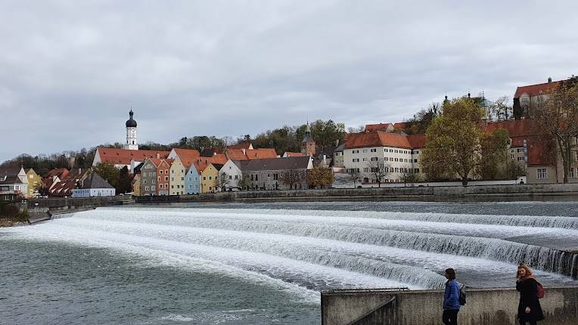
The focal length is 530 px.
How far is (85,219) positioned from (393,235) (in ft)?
117

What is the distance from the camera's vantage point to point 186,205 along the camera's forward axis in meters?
71.8

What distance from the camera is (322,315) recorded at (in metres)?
12.1

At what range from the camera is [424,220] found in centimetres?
2888

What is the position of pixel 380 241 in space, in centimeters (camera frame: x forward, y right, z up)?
(2295, 401, -345)

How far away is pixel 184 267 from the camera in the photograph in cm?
2302

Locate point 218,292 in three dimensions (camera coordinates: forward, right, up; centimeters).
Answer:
(1791, -241, -444)

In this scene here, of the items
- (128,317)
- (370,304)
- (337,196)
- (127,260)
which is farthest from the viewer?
(337,196)

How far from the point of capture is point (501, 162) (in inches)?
2781

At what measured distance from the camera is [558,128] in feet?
181

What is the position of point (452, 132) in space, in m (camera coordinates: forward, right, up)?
(62.44, 19.34, 3.54)

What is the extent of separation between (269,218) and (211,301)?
1849 centimetres

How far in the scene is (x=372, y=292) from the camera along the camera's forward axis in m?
11.8

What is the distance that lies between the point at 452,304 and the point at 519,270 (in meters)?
1.42

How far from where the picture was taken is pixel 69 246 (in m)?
32.7

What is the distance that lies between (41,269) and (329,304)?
1761 centimetres

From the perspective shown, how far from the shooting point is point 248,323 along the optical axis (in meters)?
14.3

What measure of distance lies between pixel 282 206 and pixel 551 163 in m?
34.9

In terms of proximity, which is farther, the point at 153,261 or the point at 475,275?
the point at 153,261

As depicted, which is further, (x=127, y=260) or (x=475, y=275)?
(x=127, y=260)

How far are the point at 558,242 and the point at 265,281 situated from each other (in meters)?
10.6

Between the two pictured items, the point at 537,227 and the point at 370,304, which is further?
the point at 537,227

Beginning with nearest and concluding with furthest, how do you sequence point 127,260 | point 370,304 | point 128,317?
point 370,304 → point 128,317 → point 127,260
